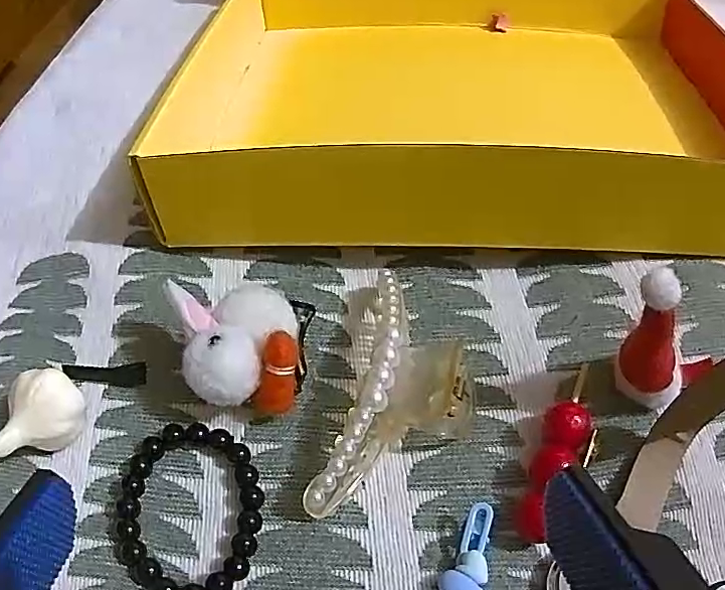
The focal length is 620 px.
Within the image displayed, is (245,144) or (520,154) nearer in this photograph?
(520,154)

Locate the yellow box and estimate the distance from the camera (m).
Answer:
[481, 210], 0.263 m

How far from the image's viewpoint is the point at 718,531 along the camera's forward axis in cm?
20.2

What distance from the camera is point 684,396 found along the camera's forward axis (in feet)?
0.680

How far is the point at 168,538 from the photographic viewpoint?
0.208 meters

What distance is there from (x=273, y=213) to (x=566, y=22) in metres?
0.310

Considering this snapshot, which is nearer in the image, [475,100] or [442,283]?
[442,283]

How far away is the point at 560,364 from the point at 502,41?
0.896 feet

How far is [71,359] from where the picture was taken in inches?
10.16

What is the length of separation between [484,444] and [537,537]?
0.146ft

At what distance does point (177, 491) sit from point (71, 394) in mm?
55

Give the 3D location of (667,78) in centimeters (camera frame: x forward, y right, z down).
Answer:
(38.7, 22.0, -15.3)

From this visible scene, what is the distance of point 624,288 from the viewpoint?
0.269 metres

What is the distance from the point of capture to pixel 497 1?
428mm

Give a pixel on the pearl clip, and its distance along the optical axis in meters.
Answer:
(367, 398), 0.221 meters

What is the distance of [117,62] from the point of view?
42.7 cm

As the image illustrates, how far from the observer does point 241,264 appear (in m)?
0.293

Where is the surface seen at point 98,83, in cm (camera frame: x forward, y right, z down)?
(41.2, -19.3, -15.9)

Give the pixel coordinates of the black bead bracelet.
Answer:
(191,511)

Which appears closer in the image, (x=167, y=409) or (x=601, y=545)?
(x=601, y=545)
